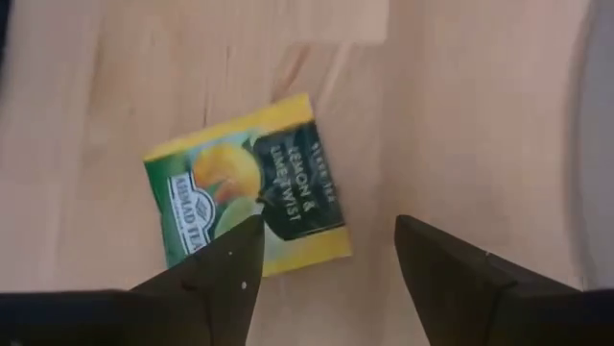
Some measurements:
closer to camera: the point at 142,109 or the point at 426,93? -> point at 426,93
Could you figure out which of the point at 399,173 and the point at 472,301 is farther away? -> point at 399,173
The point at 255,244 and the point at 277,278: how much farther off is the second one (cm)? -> 3.3
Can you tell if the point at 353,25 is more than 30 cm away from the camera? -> No.
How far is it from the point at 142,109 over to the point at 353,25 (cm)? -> 10.1
